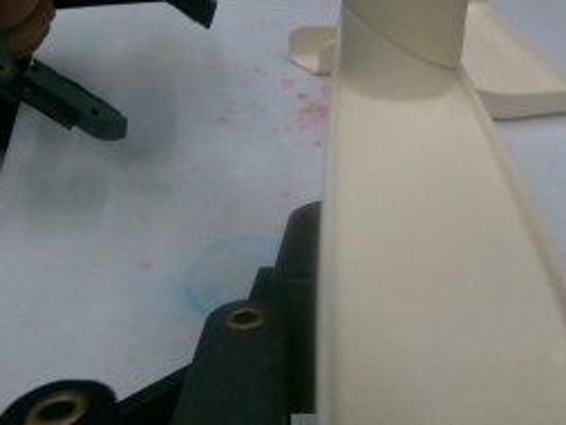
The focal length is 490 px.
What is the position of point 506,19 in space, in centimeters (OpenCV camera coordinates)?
(18.5, -16.1, 38.5)

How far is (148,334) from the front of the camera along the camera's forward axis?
18.2 centimetres

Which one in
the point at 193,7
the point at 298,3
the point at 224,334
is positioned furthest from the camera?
the point at 298,3

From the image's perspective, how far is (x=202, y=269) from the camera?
0.203 meters

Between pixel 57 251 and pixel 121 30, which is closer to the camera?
pixel 57 251

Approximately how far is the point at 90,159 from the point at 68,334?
0.105 m

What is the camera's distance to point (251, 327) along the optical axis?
75mm

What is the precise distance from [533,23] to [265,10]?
22.1cm

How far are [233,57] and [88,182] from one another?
0.468 ft

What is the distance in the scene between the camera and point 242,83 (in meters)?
0.312

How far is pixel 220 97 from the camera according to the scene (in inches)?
11.85

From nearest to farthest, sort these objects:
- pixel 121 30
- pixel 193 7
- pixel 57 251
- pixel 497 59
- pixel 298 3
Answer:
pixel 57 251, pixel 193 7, pixel 497 59, pixel 121 30, pixel 298 3

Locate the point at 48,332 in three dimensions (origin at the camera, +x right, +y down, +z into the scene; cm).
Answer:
(-8.4, 4.3, 18.6)

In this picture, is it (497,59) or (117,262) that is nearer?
(117,262)

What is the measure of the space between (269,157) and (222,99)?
65 mm

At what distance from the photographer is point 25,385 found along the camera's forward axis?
0.170 meters

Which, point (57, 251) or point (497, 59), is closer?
point (57, 251)

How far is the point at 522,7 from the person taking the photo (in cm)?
40.5

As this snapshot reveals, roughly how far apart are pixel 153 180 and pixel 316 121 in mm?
95

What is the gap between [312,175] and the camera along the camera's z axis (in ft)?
0.802

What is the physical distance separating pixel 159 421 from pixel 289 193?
6.63 inches

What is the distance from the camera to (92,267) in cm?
20.7

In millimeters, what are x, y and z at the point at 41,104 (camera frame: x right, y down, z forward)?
(-102, -46, 223)
